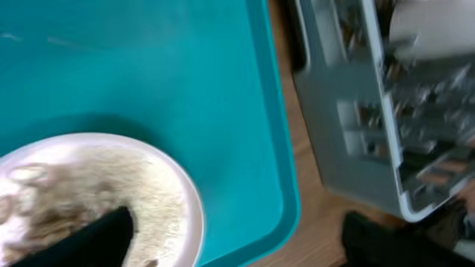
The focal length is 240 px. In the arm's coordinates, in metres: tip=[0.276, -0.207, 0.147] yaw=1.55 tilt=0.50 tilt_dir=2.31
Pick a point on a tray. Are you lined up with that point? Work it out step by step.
Tray: at (151, 70)
Where the gripper would land: (179, 150)
Error right in the picture ~ -0.024 m
Error up in the picture ~ 0.075 m
Picture right, in the arm's axes = (cos(yaw), sin(yaw)) = (cos(1.55), sin(1.55)) = (0.021, 1.000)
Picture up, in the arm's axes = (-sin(yaw), cos(yaw)) = (-1.000, 0.021)
Move = error right * picture right + error up * picture up = -0.024 * (0.021, 1.000) + 0.075 * (-1.000, 0.021) = (-0.076, -0.022) m
Target = tip + move = (0.276, -0.207) + (-0.076, -0.022) = (0.200, -0.229) m
Distance to move = sqrt((-0.076)**2 + (-0.022)**2) = 0.079 m
Lined up (within 0.02 m)? 0.079 >= 0.02, so no
